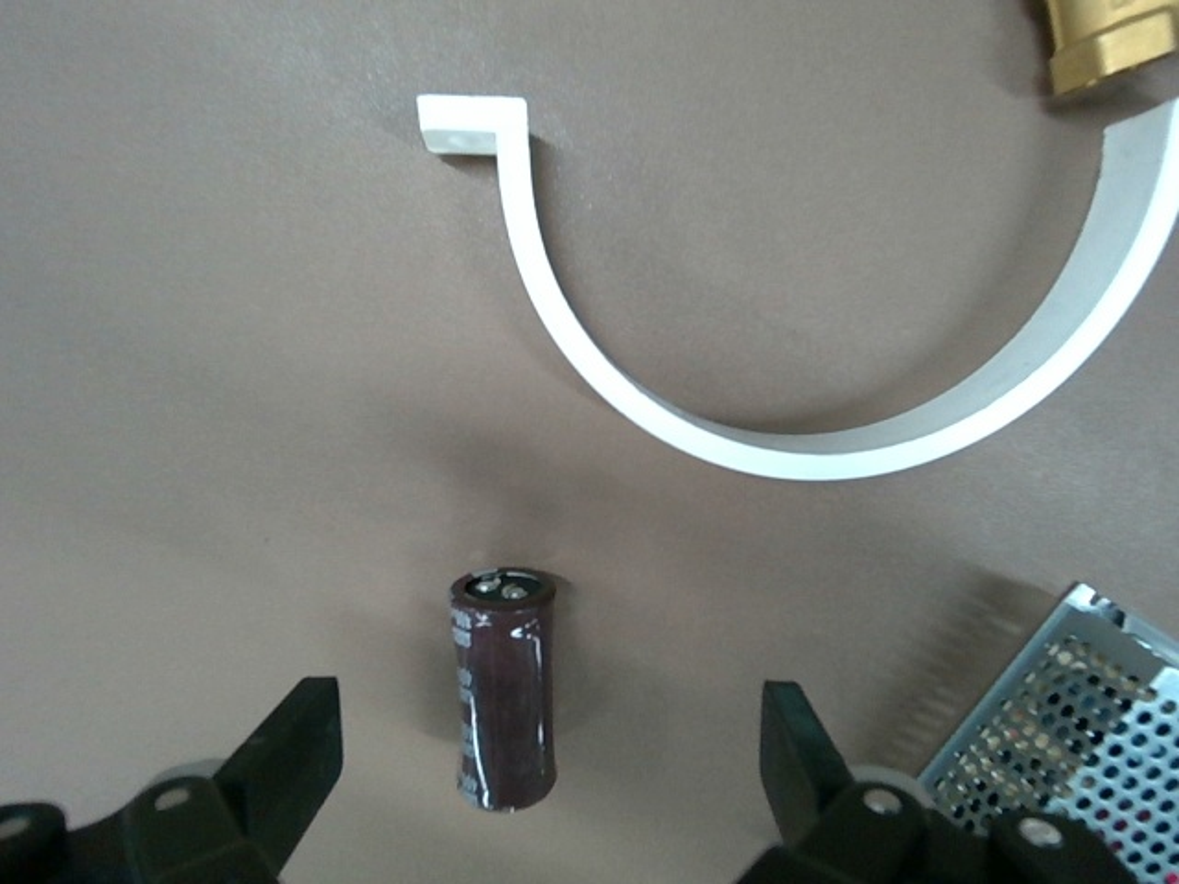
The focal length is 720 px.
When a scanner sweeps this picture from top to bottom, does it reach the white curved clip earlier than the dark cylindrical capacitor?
yes
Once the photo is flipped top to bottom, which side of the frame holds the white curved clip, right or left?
right
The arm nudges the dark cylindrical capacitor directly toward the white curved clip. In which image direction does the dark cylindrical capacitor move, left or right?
right
